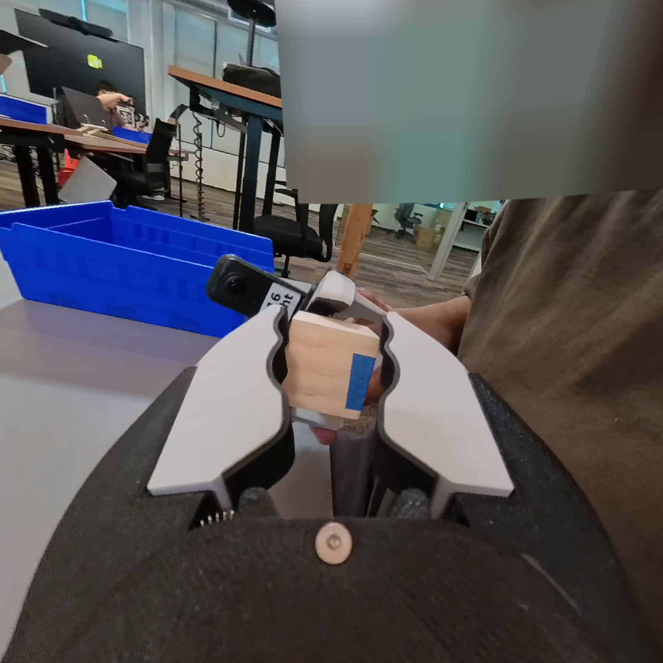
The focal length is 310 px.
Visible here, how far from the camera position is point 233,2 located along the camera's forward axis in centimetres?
241.0

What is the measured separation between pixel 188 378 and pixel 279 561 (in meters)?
0.058

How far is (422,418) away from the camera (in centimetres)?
7.6

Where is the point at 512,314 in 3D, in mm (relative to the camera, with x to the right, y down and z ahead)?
(134, -13, 222)

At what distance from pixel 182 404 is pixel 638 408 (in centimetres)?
18.3

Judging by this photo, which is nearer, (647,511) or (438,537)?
(438,537)

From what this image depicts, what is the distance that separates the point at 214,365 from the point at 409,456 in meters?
0.062

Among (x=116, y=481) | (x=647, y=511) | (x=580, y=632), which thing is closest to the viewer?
(x=580, y=632)

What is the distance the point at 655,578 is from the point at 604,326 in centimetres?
10.7

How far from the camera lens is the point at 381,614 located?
4.2cm

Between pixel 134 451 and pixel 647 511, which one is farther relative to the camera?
pixel 647 511

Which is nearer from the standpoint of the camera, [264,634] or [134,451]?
[264,634]

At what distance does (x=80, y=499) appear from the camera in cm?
6.1

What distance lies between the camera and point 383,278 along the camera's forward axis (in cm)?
361.9

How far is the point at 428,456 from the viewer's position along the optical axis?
0.220ft

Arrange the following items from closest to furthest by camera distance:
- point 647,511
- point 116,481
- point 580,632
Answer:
1. point 580,632
2. point 116,481
3. point 647,511

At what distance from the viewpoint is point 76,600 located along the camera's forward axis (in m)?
0.048

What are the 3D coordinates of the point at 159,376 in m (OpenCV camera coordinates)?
(-0.183, 0.048, 0.332)

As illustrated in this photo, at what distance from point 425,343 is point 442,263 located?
4322 millimetres

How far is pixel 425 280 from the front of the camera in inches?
155.93

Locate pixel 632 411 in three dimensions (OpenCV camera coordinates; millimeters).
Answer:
(136, 36, 134)

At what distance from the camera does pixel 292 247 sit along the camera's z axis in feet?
6.293

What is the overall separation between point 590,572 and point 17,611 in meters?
0.253
